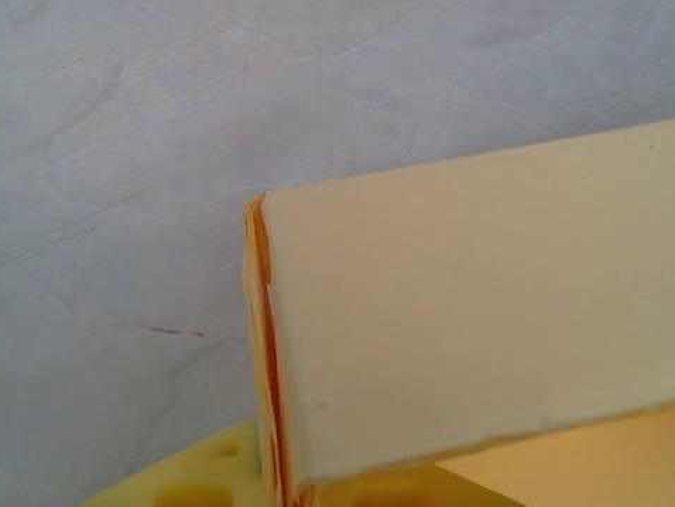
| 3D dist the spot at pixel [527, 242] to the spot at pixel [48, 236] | 174 mm |
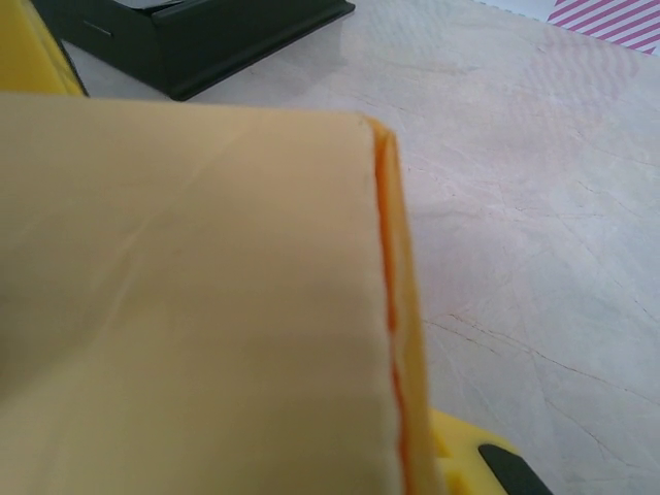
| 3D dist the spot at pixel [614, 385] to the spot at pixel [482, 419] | 51 mm |
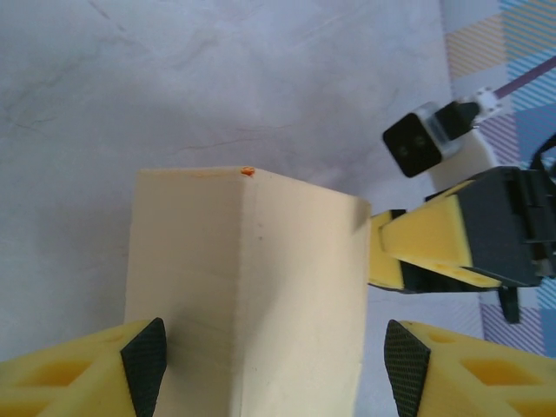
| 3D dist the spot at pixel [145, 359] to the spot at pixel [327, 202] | 88 mm |
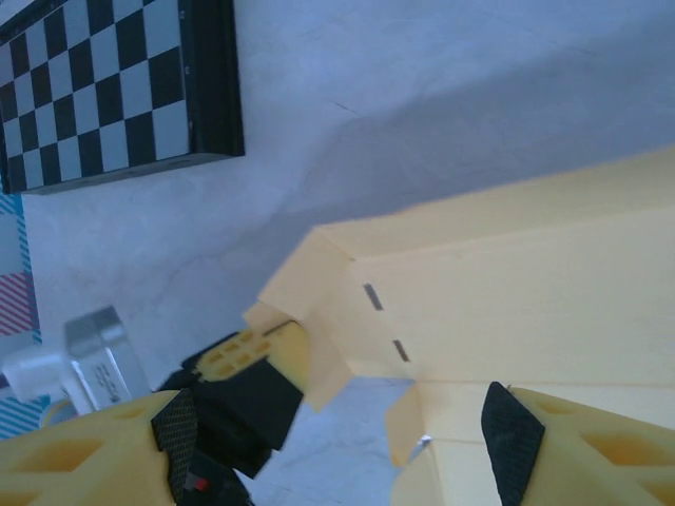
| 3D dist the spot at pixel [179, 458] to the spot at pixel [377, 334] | 191 mm |
